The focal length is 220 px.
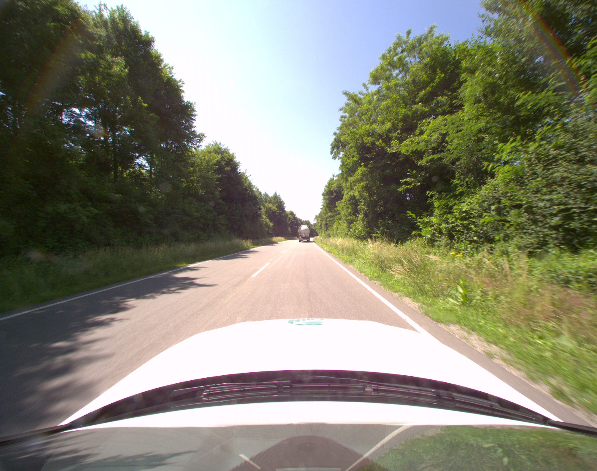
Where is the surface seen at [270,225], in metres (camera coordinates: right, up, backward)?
(-10.16, 2.88, -70.67)

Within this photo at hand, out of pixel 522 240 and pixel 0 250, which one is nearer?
pixel 522 240

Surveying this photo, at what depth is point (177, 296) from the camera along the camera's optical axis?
566cm

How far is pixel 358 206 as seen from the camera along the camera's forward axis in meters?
25.6

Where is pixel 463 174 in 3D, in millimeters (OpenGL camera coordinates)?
(7752, 2830, -10753)

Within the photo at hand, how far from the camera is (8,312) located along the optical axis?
4532 millimetres

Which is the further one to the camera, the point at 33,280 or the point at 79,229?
the point at 79,229

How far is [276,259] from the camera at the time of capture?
1451 centimetres

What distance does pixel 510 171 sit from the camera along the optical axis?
22.5ft

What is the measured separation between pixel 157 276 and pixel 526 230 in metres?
12.1

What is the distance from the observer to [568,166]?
5.33 meters

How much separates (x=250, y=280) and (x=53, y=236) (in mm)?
9822

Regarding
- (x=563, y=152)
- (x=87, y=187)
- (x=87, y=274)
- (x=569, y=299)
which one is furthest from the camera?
(x=87, y=187)

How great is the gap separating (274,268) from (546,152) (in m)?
9.82

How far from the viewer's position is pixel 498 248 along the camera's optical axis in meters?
6.95

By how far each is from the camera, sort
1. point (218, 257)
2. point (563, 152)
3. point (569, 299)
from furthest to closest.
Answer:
1. point (218, 257)
2. point (563, 152)
3. point (569, 299)

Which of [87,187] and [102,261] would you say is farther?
[87,187]

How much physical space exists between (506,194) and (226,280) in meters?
9.53

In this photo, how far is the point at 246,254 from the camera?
59.9 ft

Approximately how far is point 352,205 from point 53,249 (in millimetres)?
25899

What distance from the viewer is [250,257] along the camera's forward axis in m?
15.9

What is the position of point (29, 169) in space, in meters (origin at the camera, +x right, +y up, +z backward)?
(-10.65, 2.48, -8.71)

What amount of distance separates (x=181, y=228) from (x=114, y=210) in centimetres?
799
